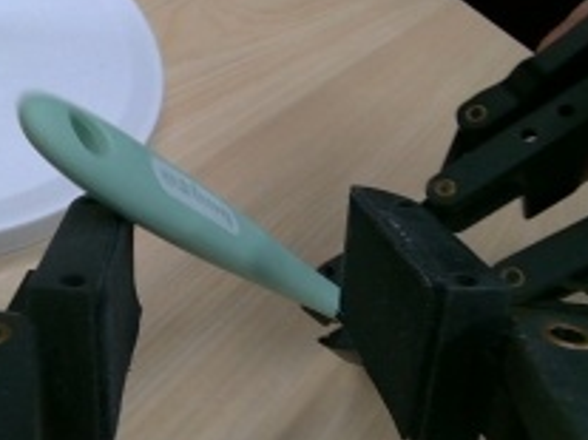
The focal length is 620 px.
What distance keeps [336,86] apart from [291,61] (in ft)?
0.090

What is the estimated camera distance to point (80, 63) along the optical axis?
237 millimetres

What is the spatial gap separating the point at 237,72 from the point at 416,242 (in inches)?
8.87

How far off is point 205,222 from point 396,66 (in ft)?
0.992

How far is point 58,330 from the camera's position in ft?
0.235

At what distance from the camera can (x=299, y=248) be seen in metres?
0.244

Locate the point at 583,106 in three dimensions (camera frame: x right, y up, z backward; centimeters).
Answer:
(7.4, 2.9, -17.3)

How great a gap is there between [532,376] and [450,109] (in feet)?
1.047

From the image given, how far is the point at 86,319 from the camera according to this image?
0.072 metres

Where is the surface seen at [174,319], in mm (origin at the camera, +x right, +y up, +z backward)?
(-39, -32, -197)

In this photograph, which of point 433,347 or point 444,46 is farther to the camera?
point 444,46

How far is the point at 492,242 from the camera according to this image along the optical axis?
308 mm

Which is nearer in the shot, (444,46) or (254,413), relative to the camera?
(254,413)

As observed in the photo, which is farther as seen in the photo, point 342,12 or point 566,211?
point 342,12

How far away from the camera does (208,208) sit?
104 millimetres

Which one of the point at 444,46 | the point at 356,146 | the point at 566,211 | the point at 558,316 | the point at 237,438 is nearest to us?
the point at 558,316

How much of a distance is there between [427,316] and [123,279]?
0.139 ft

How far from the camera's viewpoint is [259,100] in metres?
0.294

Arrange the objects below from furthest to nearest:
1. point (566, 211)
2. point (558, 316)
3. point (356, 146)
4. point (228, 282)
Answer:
point (566, 211), point (356, 146), point (228, 282), point (558, 316)

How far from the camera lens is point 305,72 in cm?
32.9

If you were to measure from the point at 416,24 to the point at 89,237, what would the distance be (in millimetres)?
384

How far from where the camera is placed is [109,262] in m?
0.080

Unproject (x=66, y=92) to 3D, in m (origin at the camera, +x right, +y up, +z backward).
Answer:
(-0.086, 0.048, -0.224)
